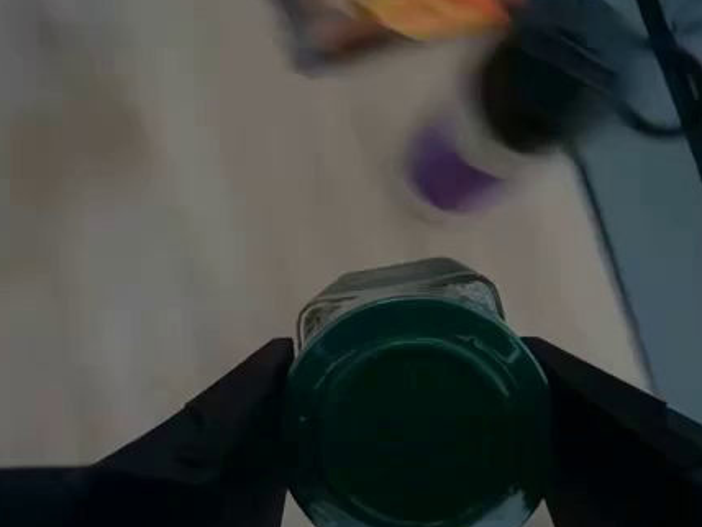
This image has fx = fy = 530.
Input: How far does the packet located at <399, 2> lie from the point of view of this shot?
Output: 25.6 cm.
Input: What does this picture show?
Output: It shows a green-lidded glass jar between dark gripper fingers, with a few blurry items on a pale surface behind it.
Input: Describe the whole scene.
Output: A glass jar with a round green lid is held between dark gripper fingers above a pale, wood-like surface. Behind it, out of focus, are a container with a dark lid and a purple patch, and an orange and dark item at the top edge. A grey-blue area and some dark cables are on the right.
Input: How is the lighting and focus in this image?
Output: Dim, with a blurry background.
